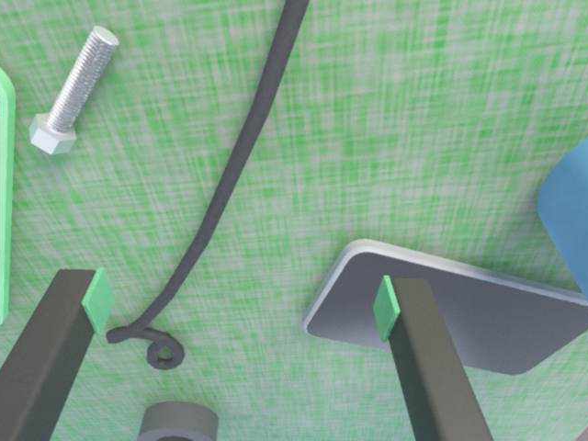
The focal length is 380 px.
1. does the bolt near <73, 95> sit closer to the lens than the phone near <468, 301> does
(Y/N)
Y
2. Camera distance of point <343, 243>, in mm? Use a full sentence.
Along the camera's viewing axis, point <343, 243> is 177 millimetres out.
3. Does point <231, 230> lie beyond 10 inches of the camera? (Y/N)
N
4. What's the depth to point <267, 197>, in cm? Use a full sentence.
Relative to the camera, point <267, 197> sits at a depth of 15.8 centimetres.
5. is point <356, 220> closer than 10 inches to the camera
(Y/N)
Y
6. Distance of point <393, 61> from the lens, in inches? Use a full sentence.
Point <393, 61> is at a depth of 5.0 inches.
